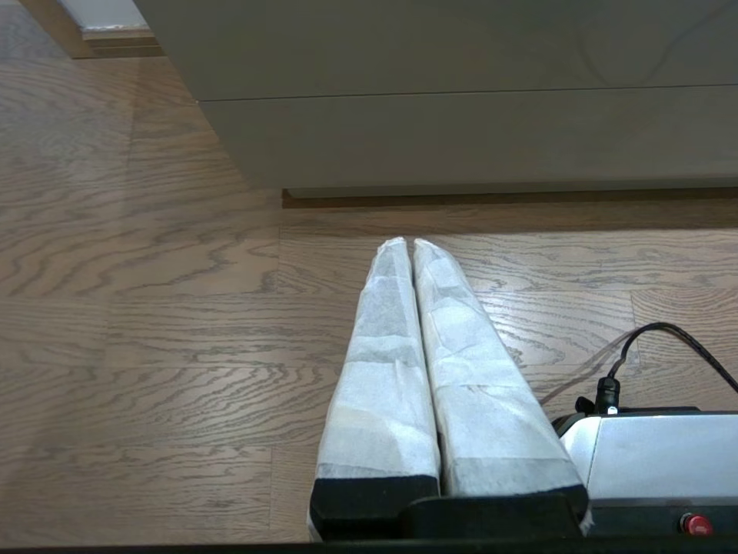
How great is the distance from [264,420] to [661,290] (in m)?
0.71

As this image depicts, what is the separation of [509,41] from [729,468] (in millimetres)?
527

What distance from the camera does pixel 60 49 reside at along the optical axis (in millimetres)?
1043

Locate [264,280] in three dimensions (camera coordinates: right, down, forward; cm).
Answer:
(-18.5, 0.6, 88.5)

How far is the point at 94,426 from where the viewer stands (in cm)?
82.4

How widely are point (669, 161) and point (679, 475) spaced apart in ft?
1.49

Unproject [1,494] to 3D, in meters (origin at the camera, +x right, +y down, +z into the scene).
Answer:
(-0.598, 0.353, 0.797)

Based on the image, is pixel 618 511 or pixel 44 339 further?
pixel 44 339

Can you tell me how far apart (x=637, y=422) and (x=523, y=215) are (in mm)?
428

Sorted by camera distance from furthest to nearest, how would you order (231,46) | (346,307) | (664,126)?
(346,307) → (664,126) → (231,46)

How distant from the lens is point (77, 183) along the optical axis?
953 millimetres

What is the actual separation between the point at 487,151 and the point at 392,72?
23.1cm

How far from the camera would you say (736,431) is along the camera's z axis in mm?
571

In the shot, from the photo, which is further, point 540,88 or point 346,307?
point 346,307

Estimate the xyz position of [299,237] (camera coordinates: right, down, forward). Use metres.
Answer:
(-0.126, -0.071, 0.905)

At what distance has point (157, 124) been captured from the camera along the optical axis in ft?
3.22

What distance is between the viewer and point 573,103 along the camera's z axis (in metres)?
0.60

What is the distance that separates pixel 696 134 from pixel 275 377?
716mm

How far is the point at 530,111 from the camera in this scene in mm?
614

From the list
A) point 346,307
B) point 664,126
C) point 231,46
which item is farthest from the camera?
point 346,307

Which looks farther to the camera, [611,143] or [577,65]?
[611,143]

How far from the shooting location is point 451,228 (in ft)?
2.96

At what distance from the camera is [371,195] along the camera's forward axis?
91.5 cm
